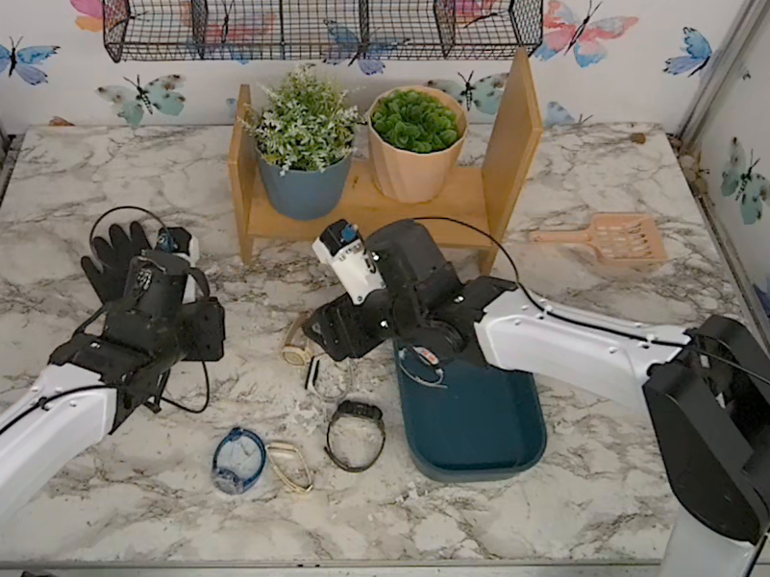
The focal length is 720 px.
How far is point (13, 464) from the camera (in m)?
0.495
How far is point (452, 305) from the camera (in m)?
0.682
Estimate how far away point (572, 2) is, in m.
1.083
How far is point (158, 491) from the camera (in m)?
0.867
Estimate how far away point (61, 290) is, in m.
1.043
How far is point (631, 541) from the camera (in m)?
0.830
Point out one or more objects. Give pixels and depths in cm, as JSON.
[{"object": "black digital watch", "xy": [360, 407], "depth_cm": 87.4}, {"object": "blue round watch", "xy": [239, 455], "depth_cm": 89.0}, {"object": "green moss plant", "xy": [412, 120], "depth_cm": 98.1}, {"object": "gold bracelet", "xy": [280, 448], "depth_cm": 87.9}, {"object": "blue plant pot", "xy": [309, 195], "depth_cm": 104.4}, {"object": "dark teal storage box", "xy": [498, 429], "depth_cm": 89.7}]
